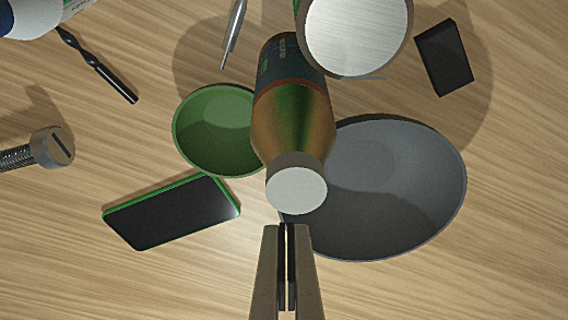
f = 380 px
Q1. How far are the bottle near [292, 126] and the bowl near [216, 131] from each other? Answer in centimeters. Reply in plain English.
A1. The distance from the bottle near [292, 126] to the bowl near [216, 131] is 16.7 cm.

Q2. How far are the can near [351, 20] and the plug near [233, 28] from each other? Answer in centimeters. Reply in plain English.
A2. The distance from the can near [351, 20] to the plug near [233, 28] is 14.7 cm.

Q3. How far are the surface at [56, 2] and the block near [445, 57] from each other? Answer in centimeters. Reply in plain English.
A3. The distance from the surface at [56, 2] to the block near [445, 57] is 26.9 cm.

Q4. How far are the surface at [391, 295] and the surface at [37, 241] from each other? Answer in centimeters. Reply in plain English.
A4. The distance from the surface at [391, 295] to the surface at [37, 241] is 44.7 cm.

